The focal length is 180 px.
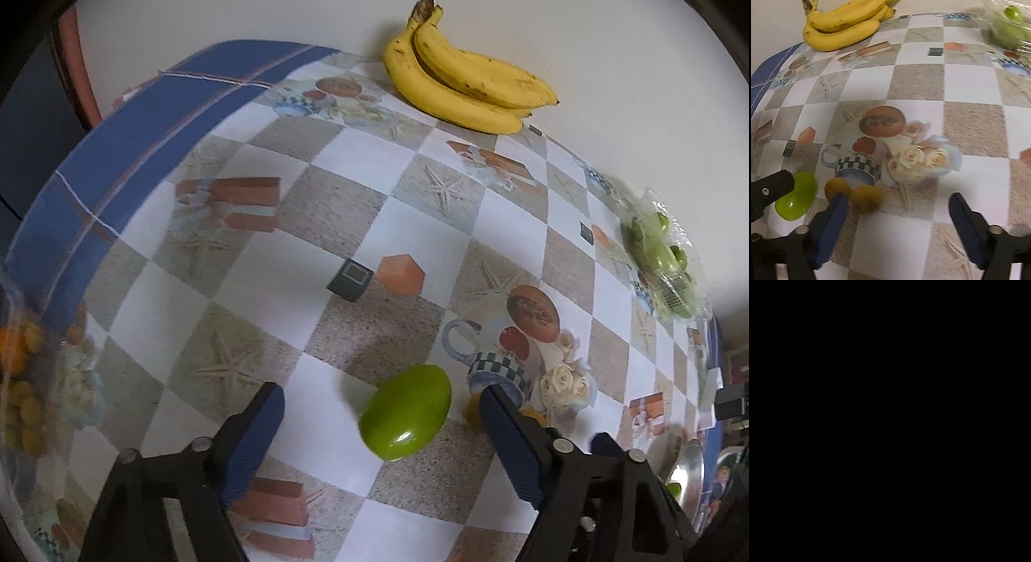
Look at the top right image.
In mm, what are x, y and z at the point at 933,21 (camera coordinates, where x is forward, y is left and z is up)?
(274, -79, 232)

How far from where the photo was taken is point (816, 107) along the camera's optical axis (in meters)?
0.23

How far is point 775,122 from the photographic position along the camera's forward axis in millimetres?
252

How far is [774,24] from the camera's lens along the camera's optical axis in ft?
1.13

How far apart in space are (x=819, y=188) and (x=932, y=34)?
28.1 centimetres

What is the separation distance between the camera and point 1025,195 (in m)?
0.11

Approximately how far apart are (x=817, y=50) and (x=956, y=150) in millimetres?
361

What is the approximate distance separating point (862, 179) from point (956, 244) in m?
0.10

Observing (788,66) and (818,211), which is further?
(788,66)

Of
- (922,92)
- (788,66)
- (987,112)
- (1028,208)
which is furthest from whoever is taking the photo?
(788,66)

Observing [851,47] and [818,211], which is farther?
[851,47]

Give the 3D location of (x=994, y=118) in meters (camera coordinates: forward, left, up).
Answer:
(0.155, -0.105, 0.024)

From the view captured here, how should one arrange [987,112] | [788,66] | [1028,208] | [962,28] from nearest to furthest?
[1028,208]
[987,112]
[962,28]
[788,66]

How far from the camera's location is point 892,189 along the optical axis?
0.498ft

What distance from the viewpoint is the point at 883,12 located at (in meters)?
0.28

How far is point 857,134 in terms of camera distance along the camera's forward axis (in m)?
0.19

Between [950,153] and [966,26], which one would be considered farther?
[966,26]

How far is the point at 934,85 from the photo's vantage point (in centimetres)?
19.2

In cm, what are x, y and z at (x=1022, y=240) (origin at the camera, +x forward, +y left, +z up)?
(5.6, -6.4, -4.8)

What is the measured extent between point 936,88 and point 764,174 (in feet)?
0.87

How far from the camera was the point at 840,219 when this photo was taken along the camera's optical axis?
92mm

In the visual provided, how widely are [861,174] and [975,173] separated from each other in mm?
107

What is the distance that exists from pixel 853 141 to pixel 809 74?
19.1 cm
